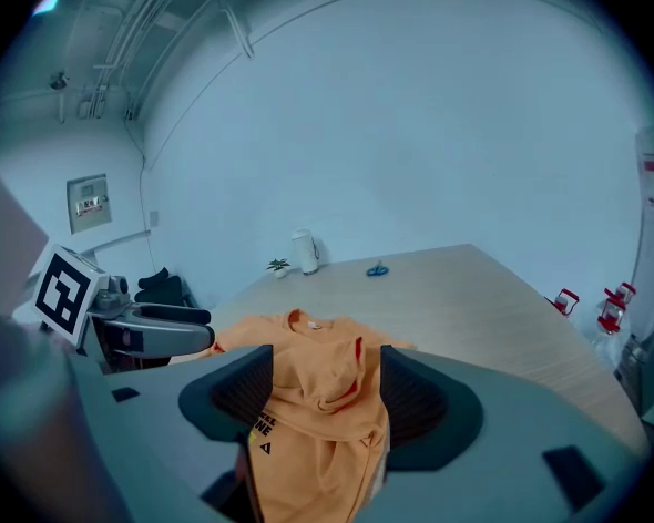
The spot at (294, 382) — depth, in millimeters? 205 mm.
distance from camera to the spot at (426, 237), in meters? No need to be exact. 0.61 m.
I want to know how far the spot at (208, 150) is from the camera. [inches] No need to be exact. 32 in.
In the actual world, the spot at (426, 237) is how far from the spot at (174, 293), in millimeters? 2005 mm.
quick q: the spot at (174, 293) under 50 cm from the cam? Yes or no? No.
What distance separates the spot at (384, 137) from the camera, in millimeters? 539 mm.
